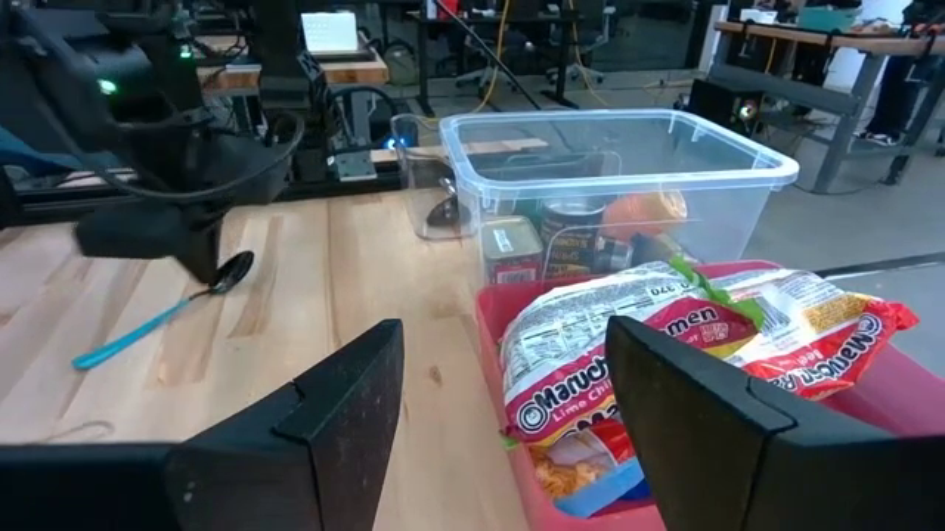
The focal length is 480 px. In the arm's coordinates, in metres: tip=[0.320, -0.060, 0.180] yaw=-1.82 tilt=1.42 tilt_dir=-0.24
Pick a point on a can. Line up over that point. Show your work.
Can: at (513, 250)
Where the gripper would land: below the picture
Offset right in the picture ≈ 0.017 m
Offset up in the picture ≈ 0.237 m
Picture right, in the arm's axes = (cos(yaw), sin(yaw)) = (cos(-1.82), sin(-1.82)) = (-0.247, -0.969)
Picture up, in the arm's axes = (-sin(yaw), cos(yaw)) = (0.969, -0.247)
Move = offset right × picture right + offset up × picture up = 0.017 × (-0.247, -0.969) + 0.237 × (0.969, -0.247) = (0.225, -0.075) m
Goal = tip + move = (0.320, -0.060) + (0.225, -0.075) = (0.545, -0.135) m
Distance to move = √(0.225² + (-0.075)²) = 0.237 m
Lined up to begin with (within 0.02 m)? 0.237 ≥ 0.02, so no
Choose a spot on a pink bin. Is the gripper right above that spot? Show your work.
Pink bin: at (894, 400)
Where the gripper would land: below the picture
Offset right in the picture ≈ 0.246 m
Offset up in the picture ≈ 0.131 m
Picture right, in the arm's axes = (cos(yaw), sin(yaw)) = (cos(-1.82), sin(-1.82)) = (-0.247, -0.969)
Picture up, in the arm's axes = (-sin(yaw), cos(yaw)) = (0.969, -0.247)
Move = offset right × picture right + offset up × picture up = 0.246 × (-0.247, -0.969) + 0.131 × (0.969, -0.247) = (0.066, -0.271) m
Goal = tip + move = (0.320, -0.060) + (0.066, -0.271) = (0.386, -0.331) m
Distance to move = √(0.066² + (-0.271)²) = 0.279 m
Lined up (within 0.02 m)? 0.279 ≥ 0.02, so no
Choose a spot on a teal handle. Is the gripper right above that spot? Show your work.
Teal handle: at (90, 360)
Where the gripper would land: below the picture
Offset right in the picture ≈ -0.318 m
Offset up in the picture ≈ 0.206 m
Picture right, in the arm's axes = (cos(yaw), sin(yaw)) = (cos(-1.82), sin(-1.82)) = (-0.247, -0.969)
Picture up, in the arm's axes = (-sin(yaw), cos(yaw)) = (0.969, -0.247)
Move = offset right × picture right + offset up × picture up = -0.318 × (-0.247, -0.969) + 0.206 × (0.969, -0.247) = (0.278, 0.257) m
Goal = tip + move = (0.320, -0.060) + (0.278, 0.257) = (0.598, 0.197) m
Distance to move = √(0.278² + 0.257²) = 0.379 m
Lined up (within 0.02 m)? 0.379 ≥ 0.02, so no
